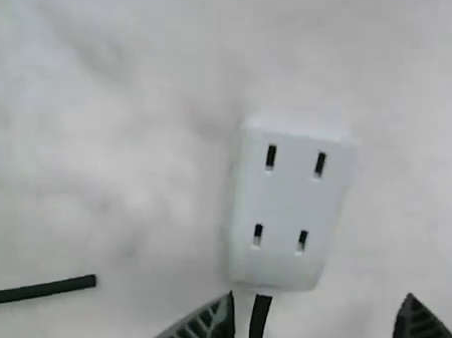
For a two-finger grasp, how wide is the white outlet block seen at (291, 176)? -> 3.1 cm
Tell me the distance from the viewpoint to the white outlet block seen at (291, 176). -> 12.6 cm
